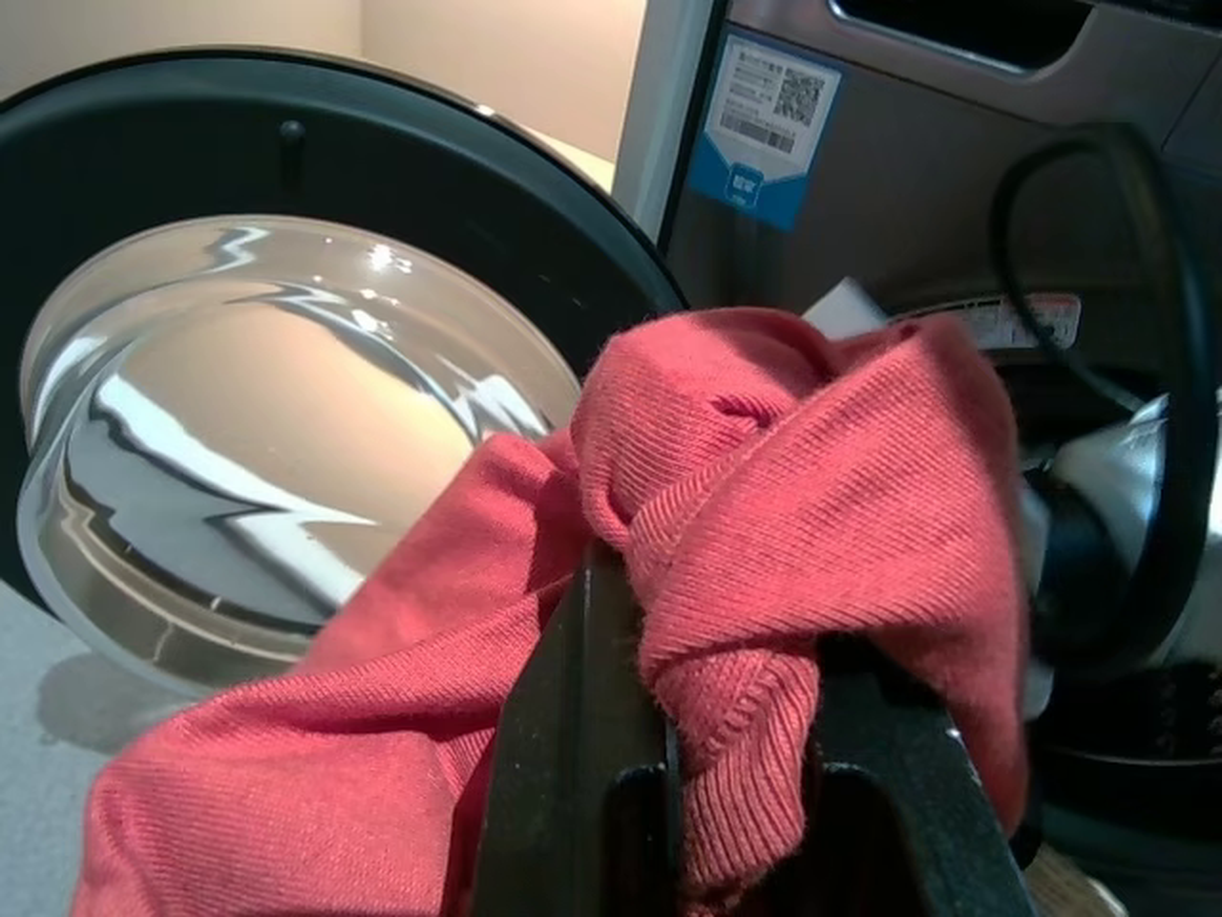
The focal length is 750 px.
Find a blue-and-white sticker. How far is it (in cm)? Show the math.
Location: (770, 119)
Edge pixels: (705, 114), (817, 149)
Size in the image = √((817 − 705)² + (149 − 114)²) = 117 px
True size ≈ 5.7 cm
Depth = focal length × true size / size in the image = 750 × 5.7 / 117 = 36.5 cm
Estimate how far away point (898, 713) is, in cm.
7.4
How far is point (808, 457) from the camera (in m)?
0.08
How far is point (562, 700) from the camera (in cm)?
7.9
